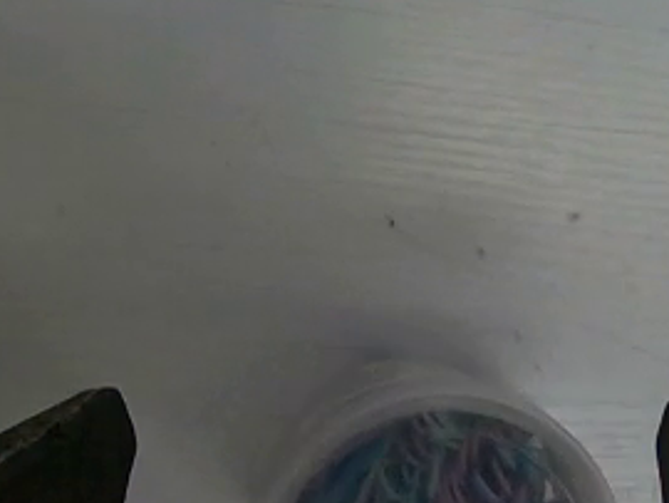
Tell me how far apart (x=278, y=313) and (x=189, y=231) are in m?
0.024

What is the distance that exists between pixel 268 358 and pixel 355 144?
4.7 centimetres

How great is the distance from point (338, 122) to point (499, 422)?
71mm

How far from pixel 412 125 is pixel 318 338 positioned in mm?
48

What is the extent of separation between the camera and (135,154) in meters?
0.198

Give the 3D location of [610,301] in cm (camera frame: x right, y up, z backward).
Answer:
(6.0, -1.1, -20.5)

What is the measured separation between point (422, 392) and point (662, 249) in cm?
6.0

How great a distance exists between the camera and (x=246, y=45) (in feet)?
0.644

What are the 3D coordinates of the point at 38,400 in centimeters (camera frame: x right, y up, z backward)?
(-6.0, -3.1, -20.3)

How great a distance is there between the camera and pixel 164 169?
0.651ft

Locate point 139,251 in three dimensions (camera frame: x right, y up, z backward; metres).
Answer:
(-0.039, 0.000, -0.200)

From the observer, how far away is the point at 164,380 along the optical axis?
0.203 meters

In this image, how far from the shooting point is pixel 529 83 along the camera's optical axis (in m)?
0.199

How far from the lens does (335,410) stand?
20.5 centimetres

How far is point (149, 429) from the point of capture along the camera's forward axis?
0.204 metres

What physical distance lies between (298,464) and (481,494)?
0.039 m

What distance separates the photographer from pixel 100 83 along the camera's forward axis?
19.6 centimetres

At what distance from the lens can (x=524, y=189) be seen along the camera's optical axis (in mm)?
202
